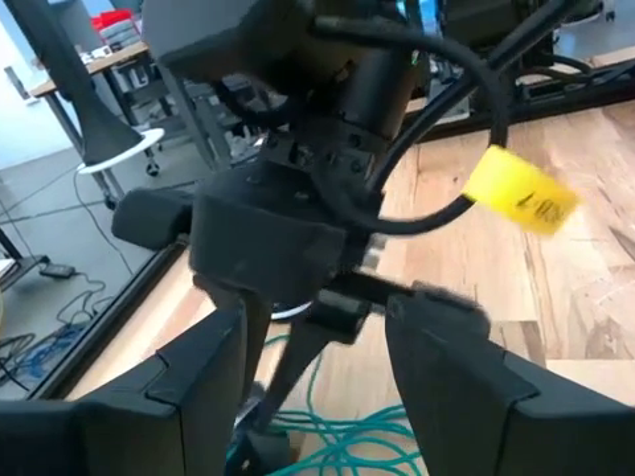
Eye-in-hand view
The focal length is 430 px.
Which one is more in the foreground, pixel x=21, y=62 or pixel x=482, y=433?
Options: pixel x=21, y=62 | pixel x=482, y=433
pixel x=482, y=433
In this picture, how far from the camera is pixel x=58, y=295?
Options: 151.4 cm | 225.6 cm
225.6 cm
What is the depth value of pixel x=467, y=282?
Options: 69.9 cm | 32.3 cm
32.3 cm
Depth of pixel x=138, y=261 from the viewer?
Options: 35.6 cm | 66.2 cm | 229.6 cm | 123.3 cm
229.6 cm
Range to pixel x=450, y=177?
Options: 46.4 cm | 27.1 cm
46.4 cm
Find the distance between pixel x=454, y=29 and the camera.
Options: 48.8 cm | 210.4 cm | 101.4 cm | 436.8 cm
48.8 cm
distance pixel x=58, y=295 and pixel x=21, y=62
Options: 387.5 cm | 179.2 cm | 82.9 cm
387.5 cm
